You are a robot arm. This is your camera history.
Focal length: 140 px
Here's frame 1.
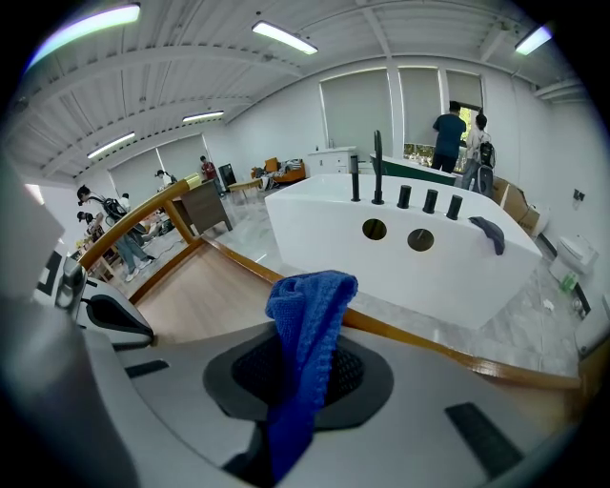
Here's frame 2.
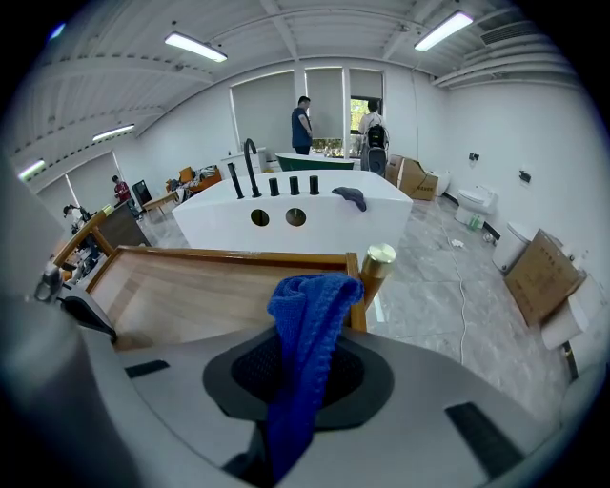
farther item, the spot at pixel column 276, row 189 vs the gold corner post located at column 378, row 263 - the spot at pixel column 276, row 189
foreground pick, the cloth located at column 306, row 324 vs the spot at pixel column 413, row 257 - the cloth located at column 306, row 324
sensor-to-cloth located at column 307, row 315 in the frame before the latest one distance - 8 centimetres
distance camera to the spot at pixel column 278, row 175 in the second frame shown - 112 centimetres
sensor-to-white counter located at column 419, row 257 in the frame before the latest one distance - 54 centimetres
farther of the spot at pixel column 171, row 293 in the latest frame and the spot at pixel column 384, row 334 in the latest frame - the spot at pixel column 384, row 334 in the latest frame
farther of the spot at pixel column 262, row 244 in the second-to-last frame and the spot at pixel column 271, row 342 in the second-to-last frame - the spot at pixel column 262, row 244 in the second-to-last frame
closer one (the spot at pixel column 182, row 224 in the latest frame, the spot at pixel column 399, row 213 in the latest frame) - the spot at pixel column 399, row 213 in the latest frame
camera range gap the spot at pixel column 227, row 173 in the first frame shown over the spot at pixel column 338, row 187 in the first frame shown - 328 centimetres
